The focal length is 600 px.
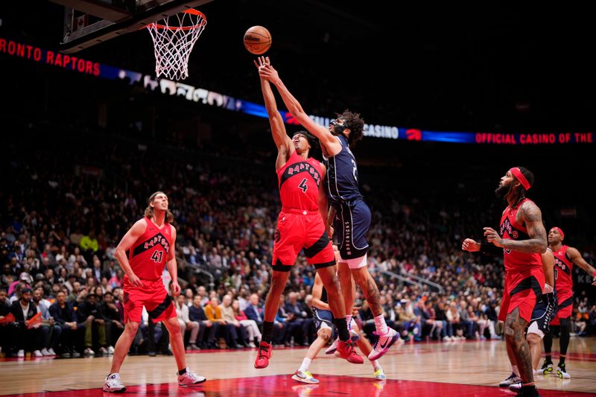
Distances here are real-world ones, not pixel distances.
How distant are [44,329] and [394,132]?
75.2ft

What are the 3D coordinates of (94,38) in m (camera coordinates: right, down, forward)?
(-2.29, -1.81, 6.81)

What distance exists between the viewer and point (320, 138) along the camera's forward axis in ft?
19.2

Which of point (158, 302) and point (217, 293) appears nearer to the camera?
point (158, 302)

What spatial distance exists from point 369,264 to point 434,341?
4493mm

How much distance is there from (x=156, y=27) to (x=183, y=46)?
89 centimetres

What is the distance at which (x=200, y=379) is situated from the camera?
632 centimetres

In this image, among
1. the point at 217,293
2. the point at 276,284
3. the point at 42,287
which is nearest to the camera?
the point at 276,284

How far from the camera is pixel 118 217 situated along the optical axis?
17156 millimetres

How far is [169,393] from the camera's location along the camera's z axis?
18.4 ft

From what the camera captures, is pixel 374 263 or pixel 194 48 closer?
pixel 374 263

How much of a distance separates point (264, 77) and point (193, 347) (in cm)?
891

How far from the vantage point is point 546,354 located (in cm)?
885

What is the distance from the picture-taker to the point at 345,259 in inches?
241

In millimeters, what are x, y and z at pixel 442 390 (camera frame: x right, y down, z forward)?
(1408, 1877, 5898)

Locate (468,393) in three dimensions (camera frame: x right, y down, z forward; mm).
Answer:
(1609, 1837, 5684)

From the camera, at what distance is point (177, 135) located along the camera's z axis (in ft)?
79.5

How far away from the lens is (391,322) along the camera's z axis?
54.3 ft

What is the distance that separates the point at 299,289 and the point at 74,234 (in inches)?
244

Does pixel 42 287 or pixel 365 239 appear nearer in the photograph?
pixel 365 239

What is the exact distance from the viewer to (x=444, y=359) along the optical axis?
10.6 meters

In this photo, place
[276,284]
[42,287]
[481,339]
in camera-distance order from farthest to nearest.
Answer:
[481,339] > [42,287] > [276,284]

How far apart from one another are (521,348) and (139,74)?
17.8m
